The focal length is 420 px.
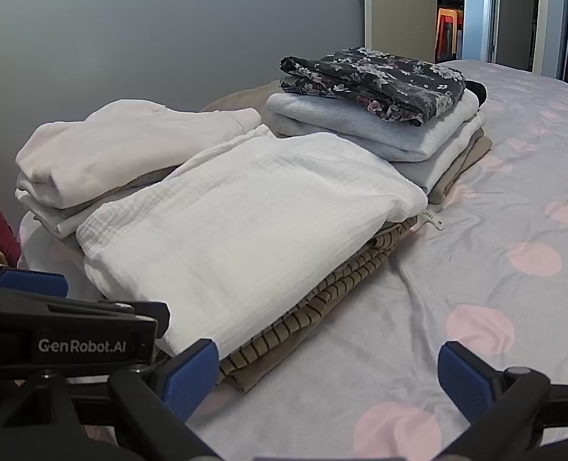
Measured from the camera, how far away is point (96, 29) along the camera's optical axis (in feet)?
4.291

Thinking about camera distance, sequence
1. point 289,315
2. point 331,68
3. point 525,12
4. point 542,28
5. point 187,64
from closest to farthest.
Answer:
point 289,315, point 331,68, point 187,64, point 542,28, point 525,12

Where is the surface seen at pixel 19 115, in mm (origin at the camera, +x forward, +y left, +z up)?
(1250, 956, 417)

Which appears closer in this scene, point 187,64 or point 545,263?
point 545,263

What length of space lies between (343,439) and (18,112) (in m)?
1.504

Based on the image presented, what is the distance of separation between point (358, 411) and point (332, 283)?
12.7cm

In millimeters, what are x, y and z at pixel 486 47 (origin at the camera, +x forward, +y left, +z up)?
(3191, -1759, 1677)

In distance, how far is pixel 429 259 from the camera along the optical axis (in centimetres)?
45.3

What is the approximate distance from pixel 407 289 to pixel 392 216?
3.10 inches

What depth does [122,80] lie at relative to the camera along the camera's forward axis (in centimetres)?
145.9

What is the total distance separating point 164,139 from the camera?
0.488 metres

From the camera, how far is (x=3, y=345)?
98mm

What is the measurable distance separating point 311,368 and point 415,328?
4.10 inches

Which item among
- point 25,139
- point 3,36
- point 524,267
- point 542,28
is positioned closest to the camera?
point 524,267

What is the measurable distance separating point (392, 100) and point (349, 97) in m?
0.061

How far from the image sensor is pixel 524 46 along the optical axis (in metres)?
3.455

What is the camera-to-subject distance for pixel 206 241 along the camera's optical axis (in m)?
0.357

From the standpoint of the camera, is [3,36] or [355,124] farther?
[3,36]

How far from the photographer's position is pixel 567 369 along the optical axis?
0.991ft

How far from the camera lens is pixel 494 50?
3235 millimetres

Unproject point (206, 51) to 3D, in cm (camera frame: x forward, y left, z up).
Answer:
(163.5, 34.0, 75.0)

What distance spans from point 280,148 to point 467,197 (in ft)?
0.922

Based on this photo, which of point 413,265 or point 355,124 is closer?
point 413,265
